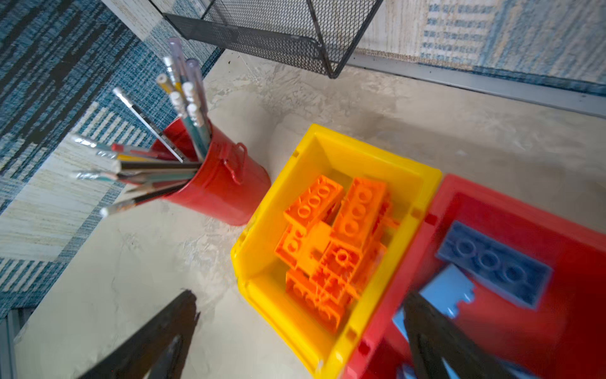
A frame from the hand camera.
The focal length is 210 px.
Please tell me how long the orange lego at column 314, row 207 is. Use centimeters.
about 6.6 centimeters
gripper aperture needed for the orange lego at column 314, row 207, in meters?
about 0.037 meters
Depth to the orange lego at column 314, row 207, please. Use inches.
about 8.6 inches
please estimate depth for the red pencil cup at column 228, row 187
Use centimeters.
about 23.1 centimeters
